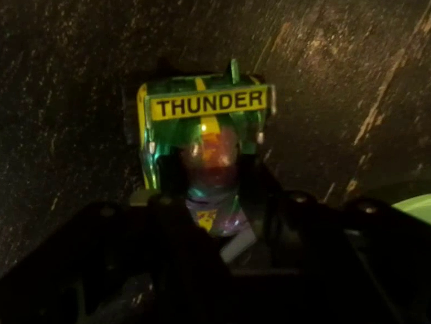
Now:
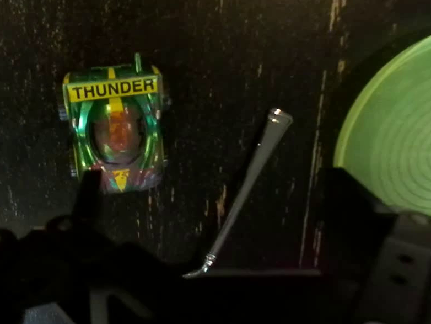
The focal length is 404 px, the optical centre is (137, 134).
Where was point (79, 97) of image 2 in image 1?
moved
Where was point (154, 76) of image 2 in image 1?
moved
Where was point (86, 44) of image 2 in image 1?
[96, 51]
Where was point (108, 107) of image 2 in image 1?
moved
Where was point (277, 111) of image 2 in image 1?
hidden
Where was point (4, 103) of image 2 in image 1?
out of view
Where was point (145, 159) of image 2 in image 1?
moved
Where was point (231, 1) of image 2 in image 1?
[266, 71]
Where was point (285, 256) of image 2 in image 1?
out of view
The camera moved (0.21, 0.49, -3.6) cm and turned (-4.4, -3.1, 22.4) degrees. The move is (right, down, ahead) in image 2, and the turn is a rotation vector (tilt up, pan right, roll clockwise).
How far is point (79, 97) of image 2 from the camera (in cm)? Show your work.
Match in image 1: it moved, so can't triangulate
Depth by eye: about 21.7 cm
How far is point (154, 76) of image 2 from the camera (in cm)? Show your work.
Match in image 1: it moved, so can't triangulate
Depth by eye: about 22.0 cm
